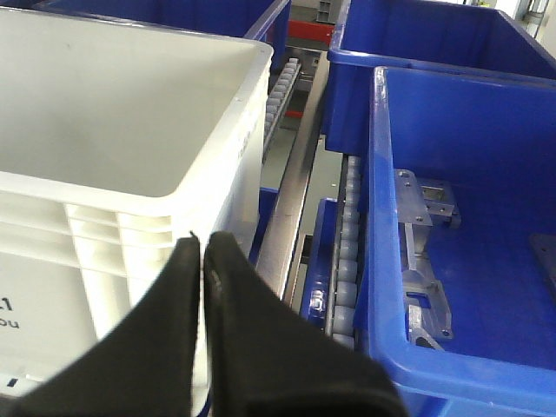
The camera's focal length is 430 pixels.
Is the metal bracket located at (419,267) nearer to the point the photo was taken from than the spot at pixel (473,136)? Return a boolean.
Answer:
true
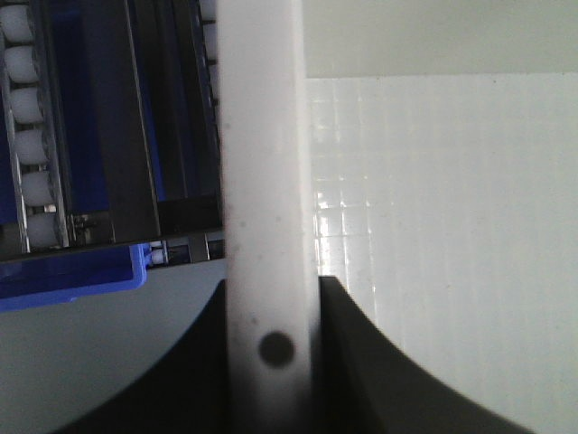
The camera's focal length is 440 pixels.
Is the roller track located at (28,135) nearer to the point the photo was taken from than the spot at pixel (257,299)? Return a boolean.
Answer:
false
